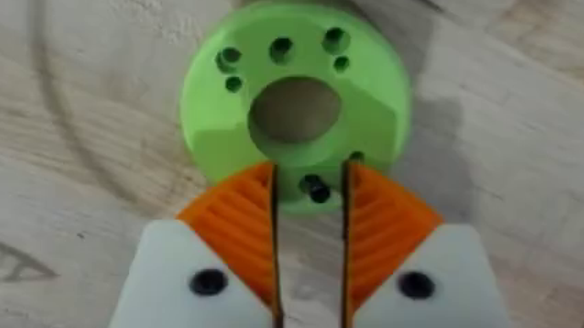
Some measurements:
Work out how far point column 147, row 147 is from the camera's viewpoint. 0.216 m.
What is the distance between the camera and point column 323, row 188? 0.210 m.
I want to know how far point column 568, row 183 is from the camera. 0.231 m.
Estimate the distance from the camera to point column 581, row 301. 0.268 m.
